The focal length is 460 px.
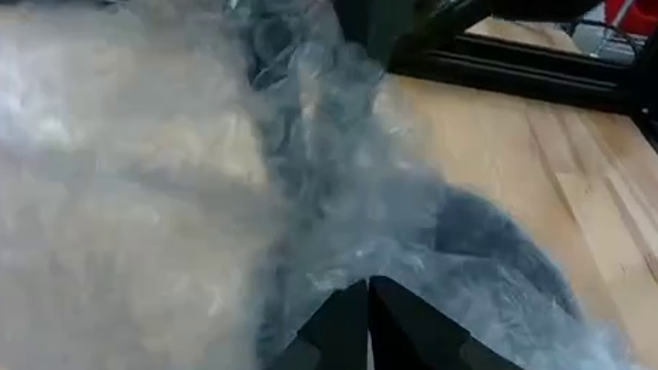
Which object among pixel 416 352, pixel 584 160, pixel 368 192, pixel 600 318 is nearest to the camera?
pixel 416 352

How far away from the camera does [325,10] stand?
11.9cm

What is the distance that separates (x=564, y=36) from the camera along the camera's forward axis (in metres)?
0.568

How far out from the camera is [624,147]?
39.7 centimetres

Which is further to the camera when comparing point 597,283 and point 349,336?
point 597,283

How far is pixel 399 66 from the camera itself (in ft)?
1.386

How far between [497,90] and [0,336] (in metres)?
0.410

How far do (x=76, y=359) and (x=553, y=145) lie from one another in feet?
1.188

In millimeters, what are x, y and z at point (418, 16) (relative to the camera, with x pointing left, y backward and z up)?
(-22, -115, 41)

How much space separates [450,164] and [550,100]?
0.165 metres

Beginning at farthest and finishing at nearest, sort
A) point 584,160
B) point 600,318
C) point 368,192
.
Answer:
point 584,160 → point 600,318 → point 368,192

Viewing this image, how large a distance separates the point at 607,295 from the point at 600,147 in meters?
0.171

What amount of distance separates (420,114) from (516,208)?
114 millimetres

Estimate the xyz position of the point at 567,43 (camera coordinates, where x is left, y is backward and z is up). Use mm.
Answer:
(-280, -552, 166)

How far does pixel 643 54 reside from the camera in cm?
41.7

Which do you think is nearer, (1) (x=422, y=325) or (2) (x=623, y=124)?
(1) (x=422, y=325)

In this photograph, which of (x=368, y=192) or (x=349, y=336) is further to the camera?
(x=368, y=192)

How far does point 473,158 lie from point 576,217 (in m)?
0.081

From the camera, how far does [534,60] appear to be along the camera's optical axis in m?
0.461

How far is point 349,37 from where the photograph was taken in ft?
0.387

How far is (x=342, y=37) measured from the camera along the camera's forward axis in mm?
119

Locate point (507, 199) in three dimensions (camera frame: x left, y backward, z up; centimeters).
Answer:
(-12.3, -31.7, -1.1)

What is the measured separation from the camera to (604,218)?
31.9 centimetres
